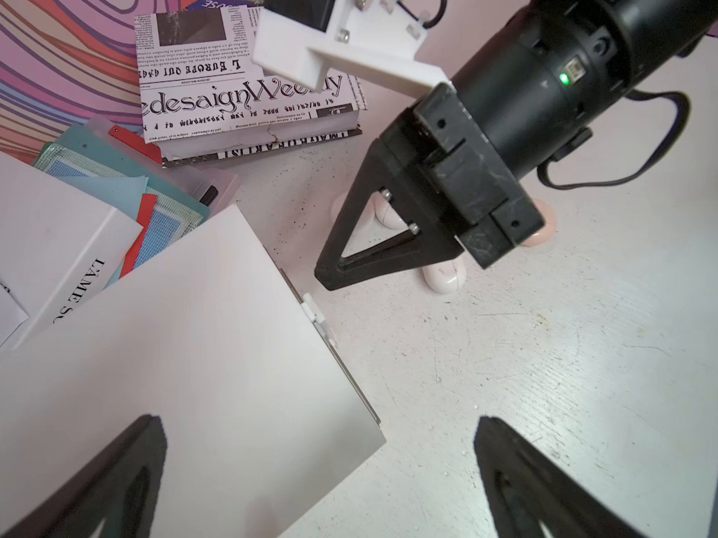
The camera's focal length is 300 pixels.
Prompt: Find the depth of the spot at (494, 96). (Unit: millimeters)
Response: The camera is 128 millimeters from the spot at (494, 96).

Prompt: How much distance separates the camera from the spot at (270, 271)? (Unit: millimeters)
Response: Looks like 169 millimeters.

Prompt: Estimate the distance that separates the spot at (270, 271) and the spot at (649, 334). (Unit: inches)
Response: Close to 13.3 inches.

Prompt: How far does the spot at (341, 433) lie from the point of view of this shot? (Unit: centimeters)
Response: Somewhere near 13.8 centimeters.

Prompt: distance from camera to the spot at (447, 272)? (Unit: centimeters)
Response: Somewhere near 29.7 centimeters.

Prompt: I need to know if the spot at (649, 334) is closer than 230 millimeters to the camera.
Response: no

